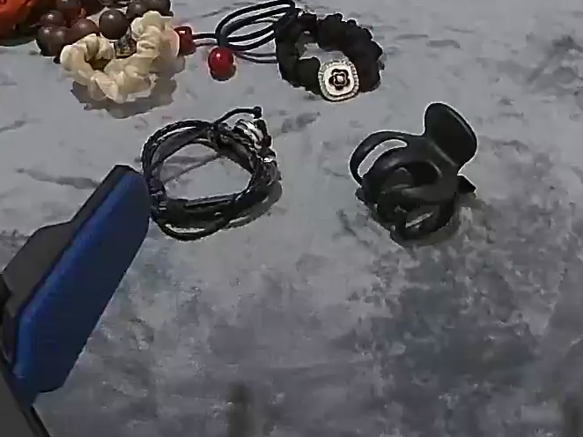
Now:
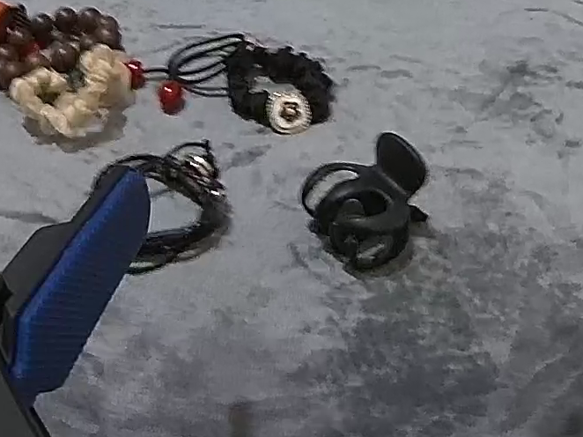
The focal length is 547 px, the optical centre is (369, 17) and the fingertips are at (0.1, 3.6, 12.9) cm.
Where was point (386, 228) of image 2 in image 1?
[434, 198]
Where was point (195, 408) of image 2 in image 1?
[243, 374]
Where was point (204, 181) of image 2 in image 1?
[255, 147]
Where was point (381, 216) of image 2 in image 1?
[430, 186]
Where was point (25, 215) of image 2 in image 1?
[77, 181]
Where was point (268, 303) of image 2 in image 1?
[317, 270]
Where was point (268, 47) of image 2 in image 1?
[318, 13]
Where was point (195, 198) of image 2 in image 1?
[245, 164]
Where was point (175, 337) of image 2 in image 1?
[225, 303]
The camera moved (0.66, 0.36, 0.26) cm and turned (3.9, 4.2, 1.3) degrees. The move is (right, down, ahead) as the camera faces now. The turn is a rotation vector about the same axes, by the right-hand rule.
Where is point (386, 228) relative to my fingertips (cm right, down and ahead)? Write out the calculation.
Same point in image 1: (434, 198)
Lens distortion: too large to triangulate
Depth ≈ 20.5 cm
Right of the camera ≈ 0.7 cm
Down from the camera ≈ 8.4 cm
From the fingertips = (right, down, depth) - fingertips = (0.7, 8.4, 20.5) - (0.1, 3.6, 12.9) = (0.6, 4.8, 7.6) cm
Between the fingers? no
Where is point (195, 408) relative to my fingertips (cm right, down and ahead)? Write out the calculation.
Same point in image 1: (243, 374)
Lens distortion: too large to triangulate
Depth ≈ 14.1 cm
Right of the camera ≈ -5.8 cm
Down from the camera ≈ 13.1 cm
From the fingertips = (right, down, depth) - fingertips = (-5.8, 13.1, 14.1) - (0.1, 3.6, 12.9) = (-5.9, 9.5, 1.2) cm
Between the fingers? no
